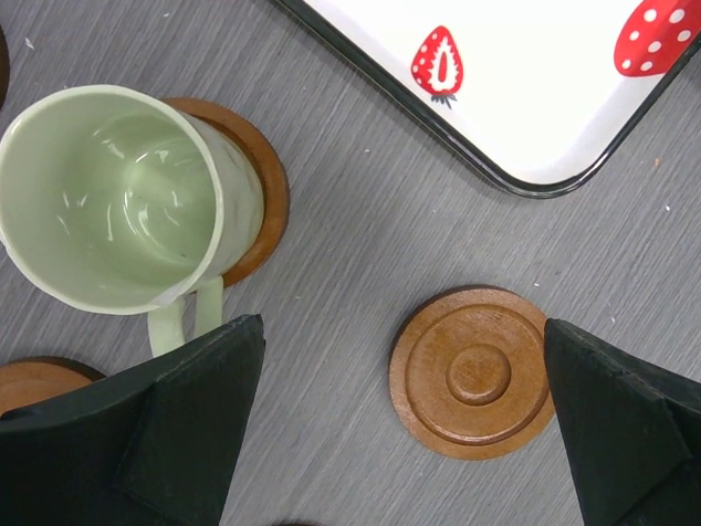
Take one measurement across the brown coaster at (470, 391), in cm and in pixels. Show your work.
True span ~ 10.9 cm
Edge pixels: (462, 288), (476, 459)
Span in pixels = sqrt((476 - 462)**2 + (459 - 288)**2) = 172 px
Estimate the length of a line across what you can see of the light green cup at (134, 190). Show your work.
True span ~ 8.6 cm
Edge pixels: (69, 304), (180, 113)
Span in pixels = sqrt((180 - 69)**2 + (304 - 113)**2) = 221 px
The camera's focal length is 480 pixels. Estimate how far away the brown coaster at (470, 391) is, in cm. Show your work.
Distance from the camera = focal length * true span / span in pixels = 480 * 10.9 / 172 = 30.4 cm
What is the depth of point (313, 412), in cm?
29.8
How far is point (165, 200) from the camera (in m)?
0.267
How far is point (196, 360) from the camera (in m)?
0.104
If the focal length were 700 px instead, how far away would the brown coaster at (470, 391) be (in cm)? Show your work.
Distance from the camera = focal length * true span / span in pixels = 700 * 10.9 / 172 = 44.4 cm
